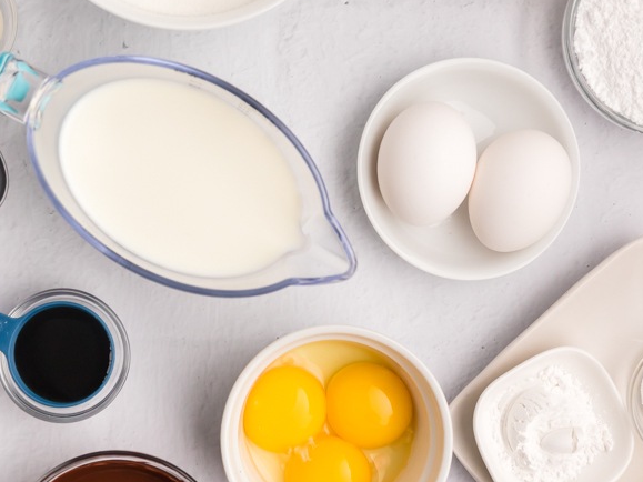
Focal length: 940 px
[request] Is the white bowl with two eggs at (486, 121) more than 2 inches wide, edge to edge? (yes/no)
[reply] yes
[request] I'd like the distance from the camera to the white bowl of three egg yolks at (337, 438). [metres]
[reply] about 0.434 metres
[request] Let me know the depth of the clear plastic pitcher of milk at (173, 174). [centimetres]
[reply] about 39.4 centimetres
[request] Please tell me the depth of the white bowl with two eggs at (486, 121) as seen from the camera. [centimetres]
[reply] about 44.8 centimetres
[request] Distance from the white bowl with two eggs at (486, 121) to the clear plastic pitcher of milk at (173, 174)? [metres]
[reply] about 0.158 metres
